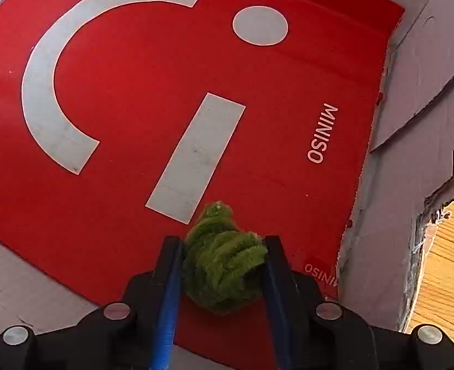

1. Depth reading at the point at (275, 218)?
About 14.4 cm.
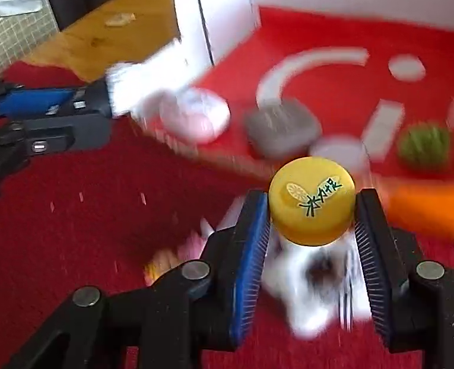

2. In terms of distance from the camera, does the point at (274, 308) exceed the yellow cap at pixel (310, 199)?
Yes.
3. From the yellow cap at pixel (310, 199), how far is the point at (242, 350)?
About 10.2 cm.
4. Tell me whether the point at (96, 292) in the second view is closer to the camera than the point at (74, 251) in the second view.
Yes.
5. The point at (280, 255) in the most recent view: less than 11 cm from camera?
No.
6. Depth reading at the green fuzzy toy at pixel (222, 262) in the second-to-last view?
About 10.4 cm.
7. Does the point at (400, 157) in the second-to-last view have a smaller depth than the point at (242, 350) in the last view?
Yes.
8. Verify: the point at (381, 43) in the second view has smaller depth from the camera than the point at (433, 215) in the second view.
No.
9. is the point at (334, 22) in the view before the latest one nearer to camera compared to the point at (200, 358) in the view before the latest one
No.
